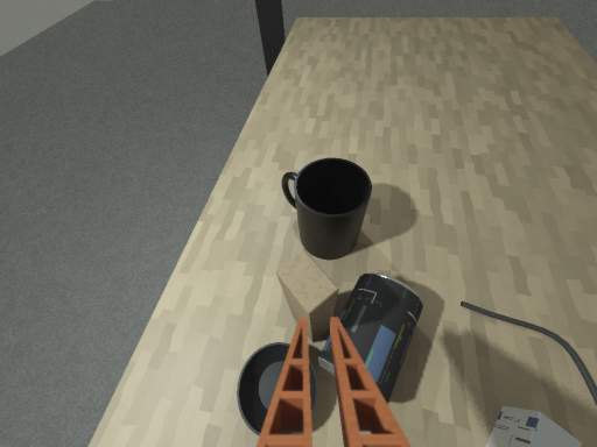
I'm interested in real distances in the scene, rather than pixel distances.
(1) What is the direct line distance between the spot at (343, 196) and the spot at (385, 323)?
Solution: 182 millimetres.
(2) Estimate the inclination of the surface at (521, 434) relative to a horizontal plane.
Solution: 90 degrees.
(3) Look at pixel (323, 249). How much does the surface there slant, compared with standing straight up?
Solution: 0 degrees.
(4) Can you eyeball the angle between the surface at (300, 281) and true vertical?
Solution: 90 degrees.
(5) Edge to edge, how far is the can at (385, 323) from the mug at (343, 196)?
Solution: 45 millimetres.
